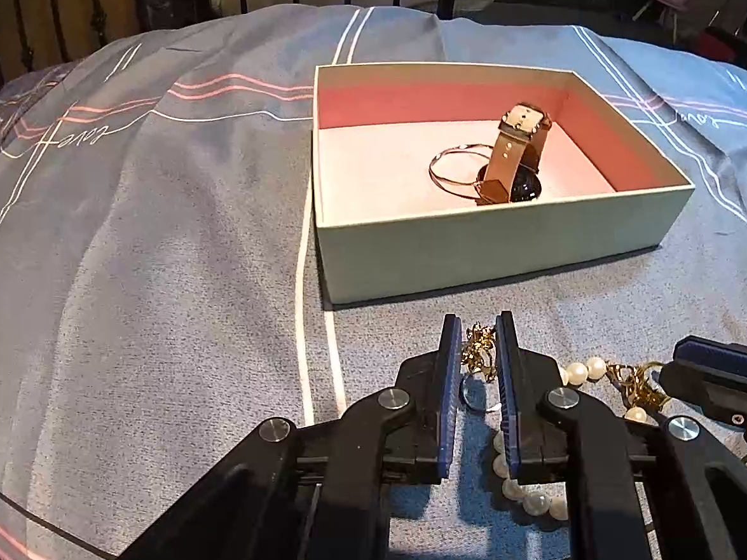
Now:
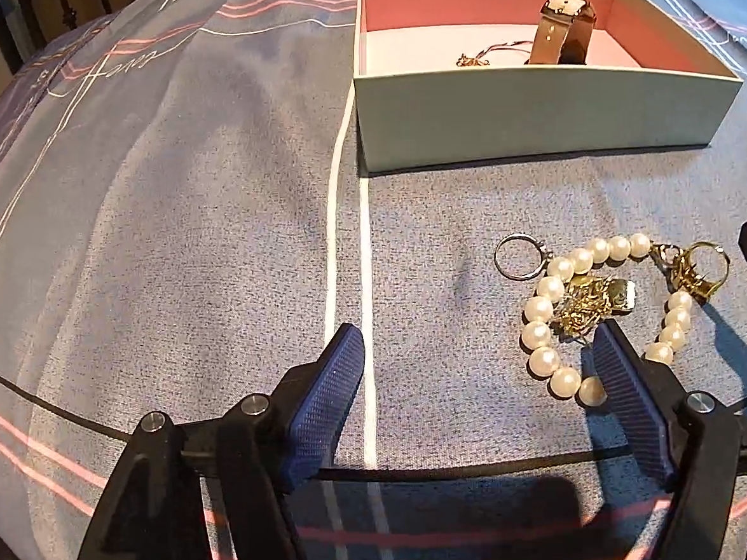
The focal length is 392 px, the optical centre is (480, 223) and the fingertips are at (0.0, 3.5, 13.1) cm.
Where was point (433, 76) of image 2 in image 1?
[394, 224]
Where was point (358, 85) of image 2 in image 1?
[320, 229]
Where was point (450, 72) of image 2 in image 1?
[411, 219]
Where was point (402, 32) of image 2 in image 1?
[356, 131]
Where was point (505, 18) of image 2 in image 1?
[458, 114]
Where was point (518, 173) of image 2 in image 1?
[478, 302]
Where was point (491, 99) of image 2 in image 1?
[451, 241]
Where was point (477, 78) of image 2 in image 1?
[437, 224]
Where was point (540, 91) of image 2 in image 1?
[499, 229]
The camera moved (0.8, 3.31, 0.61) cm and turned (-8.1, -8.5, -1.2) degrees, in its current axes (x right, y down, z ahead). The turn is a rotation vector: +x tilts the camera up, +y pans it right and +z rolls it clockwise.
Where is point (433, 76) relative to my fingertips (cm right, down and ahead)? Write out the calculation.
In image 1: (394, 224)
Lens distortion: too large to triangulate
Estimated depth ≈ 13.4 cm
Right of the camera ≈ -1.7 cm
Down from the camera ≈ -5.3 cm
Offset = (right, down, depth) - fingertips = (-1.7, -5.3, 13.4) - (0.0, 3.5, 13.1) = (-1.7, -8.8, 0.3) cm
Between the fingers? no
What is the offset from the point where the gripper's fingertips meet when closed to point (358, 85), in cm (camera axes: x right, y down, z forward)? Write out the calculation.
In image 1: (320, 229)
Lens distortion: too large to triangulate
Estimated depth ≈ 12.9 cm
Right of the camera ≈ -4.4 cm
Down from the camera ≈ -4.9 cm
Offset = (right, down, depth) - fingertips = (-4.4, -4.9, 12.9) - (0.0, 3.5, 13.1) = (-4.4, -8.4, -0.2) cm
Between the fingers? no
